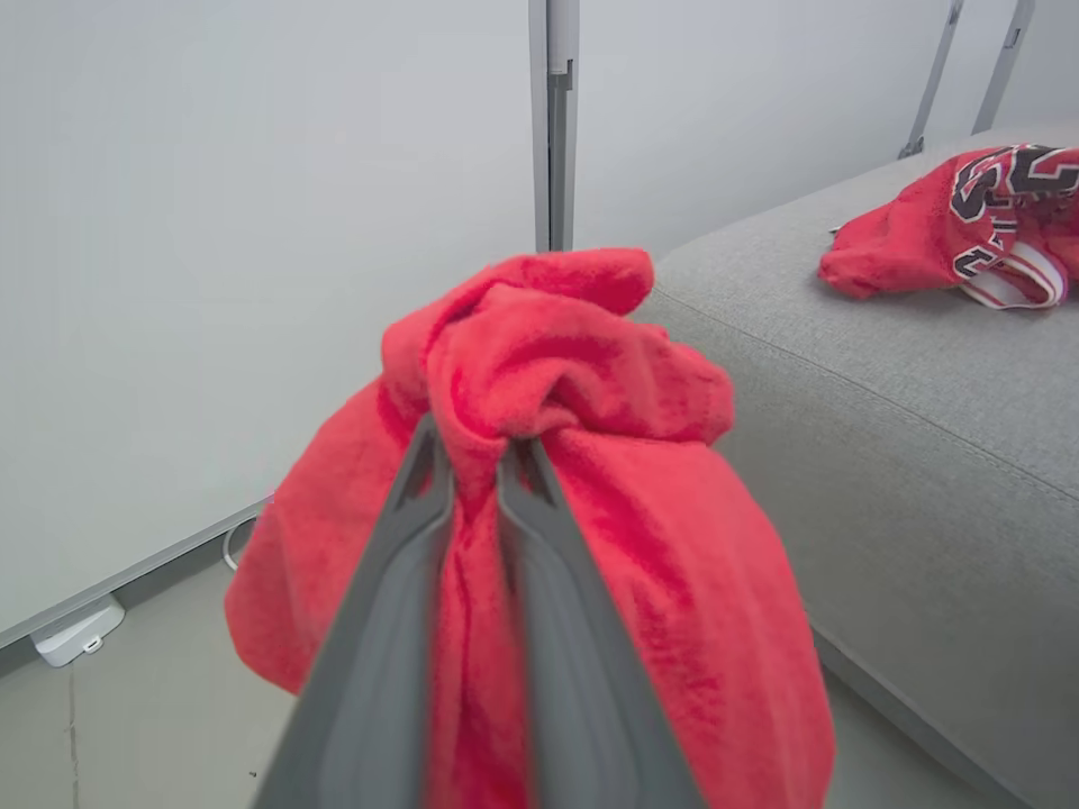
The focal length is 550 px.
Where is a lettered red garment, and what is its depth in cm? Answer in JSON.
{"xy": [997, 228], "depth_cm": 36.9}
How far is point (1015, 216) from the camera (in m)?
0.36
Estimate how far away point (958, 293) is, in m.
0.42
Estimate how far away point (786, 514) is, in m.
0.45
